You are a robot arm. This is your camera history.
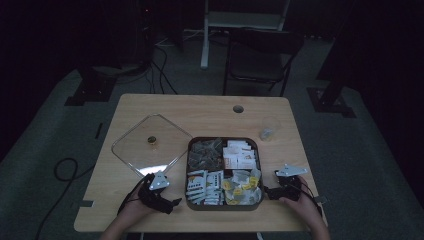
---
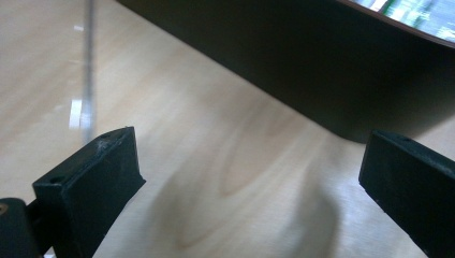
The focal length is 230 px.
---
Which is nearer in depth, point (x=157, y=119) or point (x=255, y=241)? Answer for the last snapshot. Point (x=255, y=241) is closer to the camera.
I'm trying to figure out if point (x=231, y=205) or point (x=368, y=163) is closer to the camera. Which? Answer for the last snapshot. Going with point (x=368, y=163).
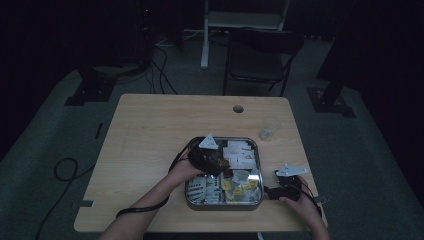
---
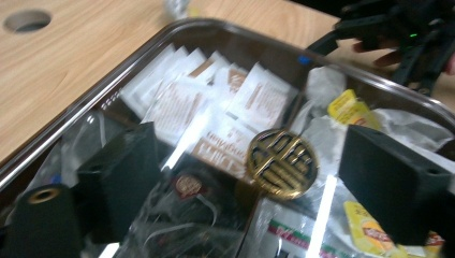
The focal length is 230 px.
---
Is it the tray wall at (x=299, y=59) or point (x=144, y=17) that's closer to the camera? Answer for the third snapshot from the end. The tray wall at (x=299, y=59) is closer to the camera.
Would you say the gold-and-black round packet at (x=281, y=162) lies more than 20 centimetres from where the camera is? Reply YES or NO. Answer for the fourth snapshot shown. NO
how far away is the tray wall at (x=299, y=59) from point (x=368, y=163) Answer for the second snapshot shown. About 4.8 centimetres apart.
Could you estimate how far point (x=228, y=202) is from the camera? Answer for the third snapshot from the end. I'd say 10.4 centimetres.
